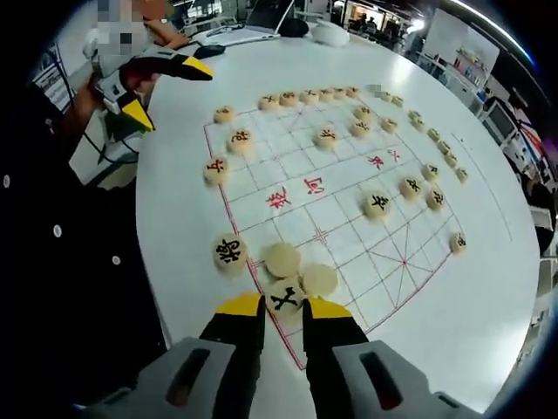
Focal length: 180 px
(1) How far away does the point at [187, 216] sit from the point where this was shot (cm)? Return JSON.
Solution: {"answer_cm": 15.2}
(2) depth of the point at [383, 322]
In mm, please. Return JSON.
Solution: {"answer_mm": 117}
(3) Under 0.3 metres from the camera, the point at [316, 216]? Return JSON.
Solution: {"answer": true}
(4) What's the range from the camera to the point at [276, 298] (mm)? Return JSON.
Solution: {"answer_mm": 117}
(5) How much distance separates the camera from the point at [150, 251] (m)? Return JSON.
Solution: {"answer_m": 0.135}
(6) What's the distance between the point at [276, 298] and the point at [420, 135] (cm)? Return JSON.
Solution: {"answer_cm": 31.6}
